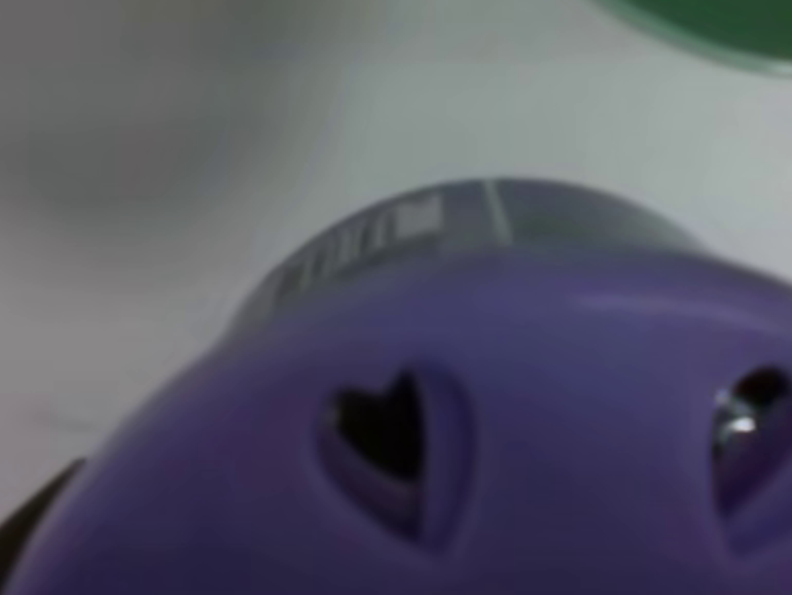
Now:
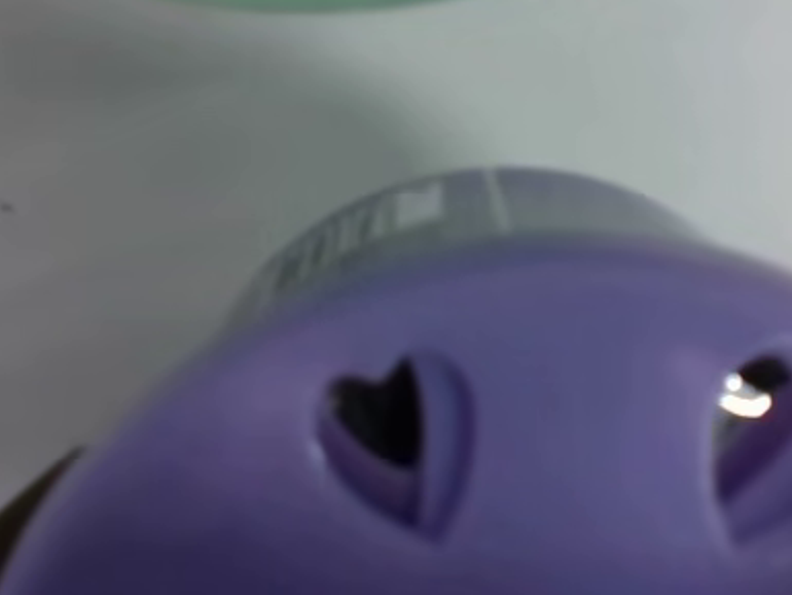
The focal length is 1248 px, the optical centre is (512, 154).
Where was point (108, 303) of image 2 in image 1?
[374, 198]
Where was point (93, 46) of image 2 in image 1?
[432, 12]
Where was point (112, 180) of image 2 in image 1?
[408, 110]
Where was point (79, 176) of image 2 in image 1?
[388, 100]
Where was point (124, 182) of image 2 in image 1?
[416, 114]
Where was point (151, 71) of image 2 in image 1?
[464, 41]
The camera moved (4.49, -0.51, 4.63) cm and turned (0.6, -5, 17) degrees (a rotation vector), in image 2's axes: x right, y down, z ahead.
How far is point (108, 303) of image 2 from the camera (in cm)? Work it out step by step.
Same point in image 1: (374, 198)
Lens distortion: small
Without the rotation = (374, 198) rotated by (-0.6, 5, -17) degrees = (503, 233)
Disparity in x = 503 - 108 = 395 px
Pixels from centre = 503 - 512 = -9 px
Depth = (focal length * move right - pixels from centre * move ahead) / disparity = (1248 * 4.49 - (-9) * 4.63) / 395 = (5603.52 - (-41.67)) / 395 = 5645.19 / 395 = 14.3 cm
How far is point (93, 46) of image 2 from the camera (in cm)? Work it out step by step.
Same point in image 1: (432, 12)
Lens distortion: small
Without the rotation = (432, 12) rotated by (-0.6, 5, -17) degrees = (504, 39)
Disparity in x = 504 - 93 = 411 px
Pixels from centre = 504 - 512 = -8 px
Depth = (focal length * move right - pixels from centre * move ahead) / disparity = (1248 * 4.49 - (-8) * 4.63) / 411 = (5603.52 - (-37.04)) / 411 = 5640.56 / 411 = 13.7 cm
